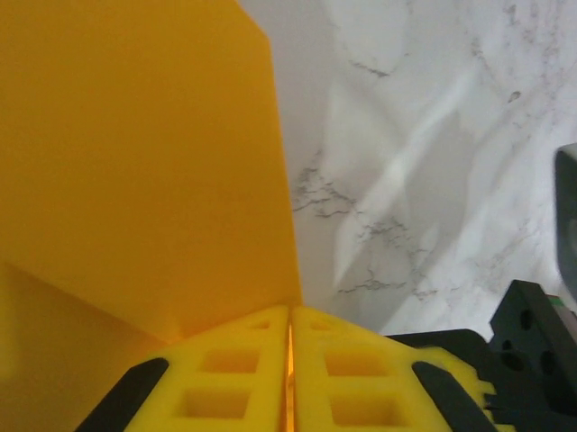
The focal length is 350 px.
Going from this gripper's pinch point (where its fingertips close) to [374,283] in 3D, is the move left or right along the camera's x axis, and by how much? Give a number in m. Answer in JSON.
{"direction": "right", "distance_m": 0.032}

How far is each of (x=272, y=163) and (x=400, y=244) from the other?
3.15 inches

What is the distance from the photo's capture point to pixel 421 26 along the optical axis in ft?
0.35

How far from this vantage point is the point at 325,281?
112 mm

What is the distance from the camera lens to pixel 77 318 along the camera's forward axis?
0.06 meters

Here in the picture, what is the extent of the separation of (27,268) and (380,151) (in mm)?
95

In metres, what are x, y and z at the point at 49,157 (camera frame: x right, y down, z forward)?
(-0.033, -0.008, 0.049)

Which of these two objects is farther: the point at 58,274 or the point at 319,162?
the point at 319,162

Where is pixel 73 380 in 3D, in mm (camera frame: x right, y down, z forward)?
(-37, 29, 60)

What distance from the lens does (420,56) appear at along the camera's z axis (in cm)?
11.2

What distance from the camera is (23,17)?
4.5 centimetres

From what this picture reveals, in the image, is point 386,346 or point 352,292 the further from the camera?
point 352,292

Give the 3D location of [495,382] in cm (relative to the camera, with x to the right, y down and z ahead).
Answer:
(5.7, 4.6, 9.5)

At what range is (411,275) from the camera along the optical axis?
0.15 metres

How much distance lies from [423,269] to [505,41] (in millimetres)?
105

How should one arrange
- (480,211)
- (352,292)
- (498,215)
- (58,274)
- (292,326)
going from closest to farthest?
(58,274), (292,326), (352,292), (480,211), (498,215)

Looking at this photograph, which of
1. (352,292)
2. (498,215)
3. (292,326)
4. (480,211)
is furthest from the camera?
(498,215)

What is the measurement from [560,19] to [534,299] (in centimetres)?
16.6

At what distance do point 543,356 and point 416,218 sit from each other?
61 mm

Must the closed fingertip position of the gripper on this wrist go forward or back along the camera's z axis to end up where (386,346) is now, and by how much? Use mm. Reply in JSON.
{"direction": "back", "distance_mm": 26}

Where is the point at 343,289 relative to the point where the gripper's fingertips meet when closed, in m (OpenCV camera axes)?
(0.018, -0.004, 0.025)

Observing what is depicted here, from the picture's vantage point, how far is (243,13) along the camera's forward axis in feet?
0.22

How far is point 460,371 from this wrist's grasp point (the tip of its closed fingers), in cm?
5.0

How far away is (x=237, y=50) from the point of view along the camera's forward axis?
6.5 cm

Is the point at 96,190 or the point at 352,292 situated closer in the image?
the point at 96,190

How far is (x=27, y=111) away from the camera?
1.83 inches

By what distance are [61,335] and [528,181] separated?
27.4cm
